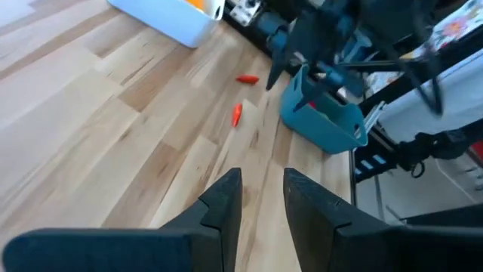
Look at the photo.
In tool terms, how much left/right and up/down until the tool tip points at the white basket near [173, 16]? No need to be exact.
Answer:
13 cm to the left, 11 cm up
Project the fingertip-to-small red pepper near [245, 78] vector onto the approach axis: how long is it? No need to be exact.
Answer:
44 cm
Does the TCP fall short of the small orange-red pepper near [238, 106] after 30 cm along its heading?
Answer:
yep
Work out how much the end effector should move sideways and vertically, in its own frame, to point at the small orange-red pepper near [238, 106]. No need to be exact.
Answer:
2 cm to the left, 5 cm down
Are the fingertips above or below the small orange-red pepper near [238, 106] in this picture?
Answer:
below
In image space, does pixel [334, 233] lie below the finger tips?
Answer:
yep
